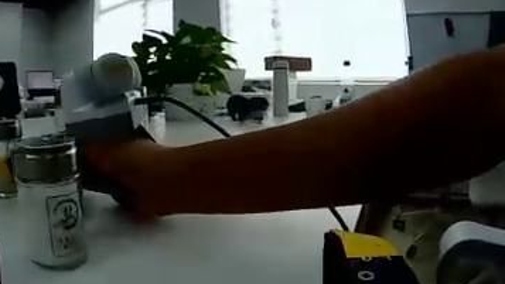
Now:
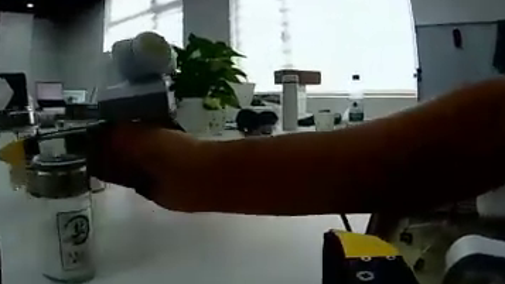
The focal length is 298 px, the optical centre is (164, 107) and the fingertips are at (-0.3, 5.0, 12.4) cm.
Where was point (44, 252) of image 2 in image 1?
[34, 237]
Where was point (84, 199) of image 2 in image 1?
[72, 183]
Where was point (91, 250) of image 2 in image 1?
[81, 235]
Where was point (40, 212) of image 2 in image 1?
[29, 197]
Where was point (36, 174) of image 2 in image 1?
[24, 158]
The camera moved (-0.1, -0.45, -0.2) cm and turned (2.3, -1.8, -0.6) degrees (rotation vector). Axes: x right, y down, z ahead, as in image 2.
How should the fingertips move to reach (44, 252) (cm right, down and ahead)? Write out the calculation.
In image 1: (34, 237)
Lens distortion: too large to triangulate
Depth by eye ≈ 17.0 cm
Right of the camera ≈ -8.0 cm
Down from the camera ≈ 9.7 cm
From the fingertips = (right, down, depth) − fingertips = (-8.0, 9.7, 17.0) − (-0.3, 5.0, 12.4) = (-7.7, 4.7, 4.6) cm
Would closing now pinch that exact spot? no
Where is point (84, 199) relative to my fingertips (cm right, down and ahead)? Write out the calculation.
In image 1: (72, 183)
Lens distortion: small
With the camera's turn undone = (72, 183) rotated by (-2.3, 1.8, 0.6) degrees = (80, 194)
Disparity in y = 194 − 199 = -5 px, too small to triangulate
Depth by eye ≈ 18.0 cm
Right of the camera ≈ -5.1 cm
Down from the camera ≈ 6.0 cm
From the fingertips = (right, down, depth) − fingertips = (-5.1, 6.0, 18.0) − (-0.3, 5.0, 12.4) = (-4.8, 1.0, 5.6) cm
Would closing now pinch that exact spot? no
